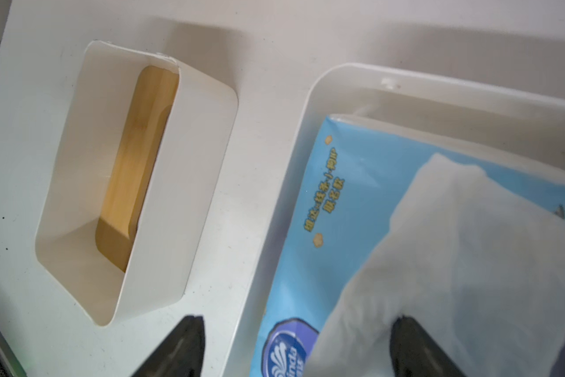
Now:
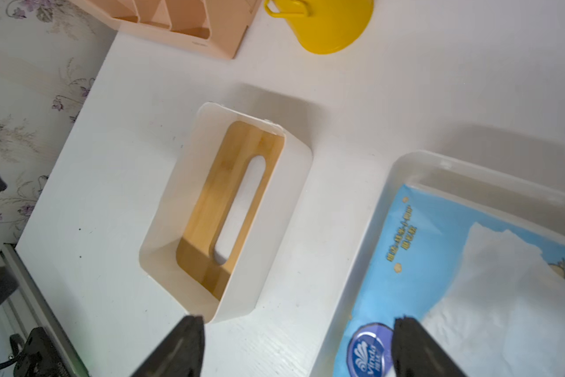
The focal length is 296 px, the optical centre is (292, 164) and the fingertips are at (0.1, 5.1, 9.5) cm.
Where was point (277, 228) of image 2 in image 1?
[196, 196]
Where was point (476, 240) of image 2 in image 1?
[418, 186]
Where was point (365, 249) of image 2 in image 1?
[279, 217]
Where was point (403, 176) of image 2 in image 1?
[333, 108]
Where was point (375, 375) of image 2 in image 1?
out of view
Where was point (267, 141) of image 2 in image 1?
[175, 84]
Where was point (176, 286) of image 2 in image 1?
[83, 279]
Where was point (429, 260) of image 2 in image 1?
[358, 225]
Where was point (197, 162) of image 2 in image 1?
[97, 121]
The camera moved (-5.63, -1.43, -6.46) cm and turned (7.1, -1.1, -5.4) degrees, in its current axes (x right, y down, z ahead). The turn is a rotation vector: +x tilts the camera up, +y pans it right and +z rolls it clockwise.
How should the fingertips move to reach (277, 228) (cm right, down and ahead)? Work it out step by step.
In image 1: (196, 196)
Lens distortion: small
With the camera's turn undone = (196, 196) rotated by (-7.1, 1.1, 5.4) degrees = (196, 224)
Shift in x = 196 - 277 = -81 px
Pixels from centre = 196 - 292 = -96 px
Depth = (focal length × move right - pixels from centre × move ahead) / shift = (296 × (-5.63) - (-96) × (-6.46)) / (-81) = (-1666.48 - 620.16) / (-81) = -2286.64 / (-81) = 28.2 cm
Right of the camera ≈ -1.4 cm
Down from the camera ≈ 5.8 cm
Offset = (right, down, depth) - fingertips = (-1.4, 5.8, 28.2) - (0.1, 5.1, 9.5) = (-1.5, 0.7, 18.7) cm
Between the fingers? no
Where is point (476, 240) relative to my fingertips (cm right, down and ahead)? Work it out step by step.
In image 1: (418, 186)
Lens distortion: small
With the camera's turn undone = (418, 186) rotated by (-7.1, 1.1, 5.4) degrees = (423, 236)
Shift in x = 423 - 476 = -53 px
Pixels from centre = 423 - 292 = 131 px
Depth = (focal length × move right - pixels from centre × move ahead) / shift = (296 × (-5.63) - 131 × (-6.46)) / (-53) = (-1666.48 - (-846.26)) / (-53) = -820.22 / (-53) = 15.5 cm
Right of the camera ≈ 9.7 cm
Down from the camera ≈ 3.7 cm
Offset = (right, down, depth) - fingertips = (9.7, 3.7, 15.5) - (0.1, 5.1, 9.5) = (9.6, -1.4, 6.0) cm
Between the fingers? no
